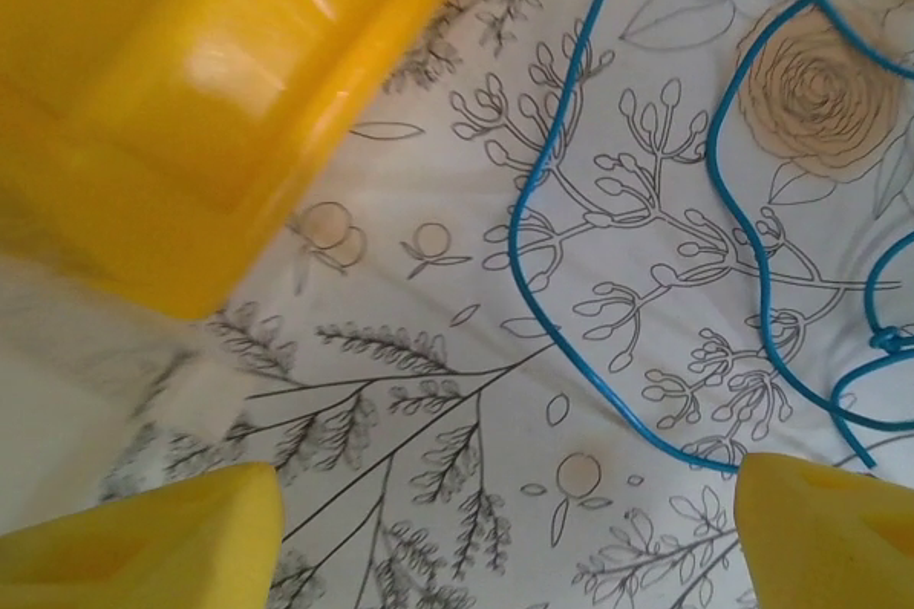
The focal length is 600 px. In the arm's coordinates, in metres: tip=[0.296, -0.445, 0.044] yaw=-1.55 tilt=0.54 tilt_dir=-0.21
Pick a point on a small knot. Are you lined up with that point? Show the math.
Small knot: at (885, 338)
Where the gripper would land: (489, 455)
Offset right in the image ≈ 0.086 m
Offset up in the image ≈ 0.020 m
Image right, in the arm's axes = (cos(yaw), sin(yaw)) = (cos(-1.55), sin(-1.55)) = (0.021, -1.000)
Image up, in the arm's axes = (-sin(yaw), cos(yaw)) = (1.000, 0.021)
Move = offset right · image right + offset up · image up = 0.086 · (0.021, -1.000) + 0.020 · (1.000, 0.021) = (0.022, -0.086) m
New position = tip + move = (0.296, -0.445) + (0.022, -0.086) = (0.318, -0.531) m
Length of the move = √(0.022² + (-0.086)²) = 0.089 m
Lined up (within 0.02 m)? 0.089 ≥ 0.02, so no
